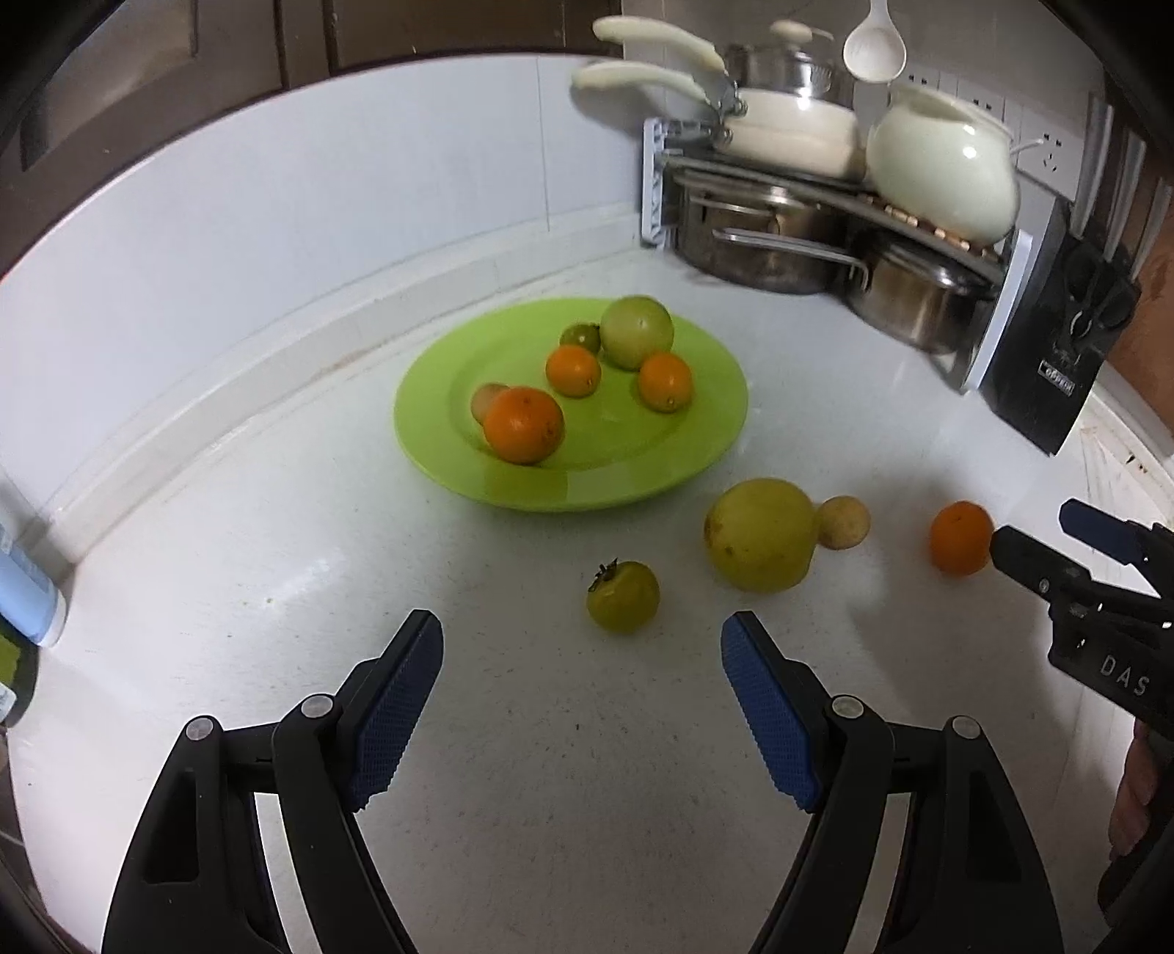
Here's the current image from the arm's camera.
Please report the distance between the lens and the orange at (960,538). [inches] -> 6.7 inches.
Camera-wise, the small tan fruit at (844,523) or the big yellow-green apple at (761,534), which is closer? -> The big yellow-green apple.
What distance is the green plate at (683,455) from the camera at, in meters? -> 0.230 meters.
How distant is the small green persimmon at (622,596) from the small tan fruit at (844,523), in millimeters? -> 117 millimeters.
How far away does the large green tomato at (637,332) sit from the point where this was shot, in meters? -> 0.274 meters.
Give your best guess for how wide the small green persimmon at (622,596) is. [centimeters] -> 2.9 centimeters.
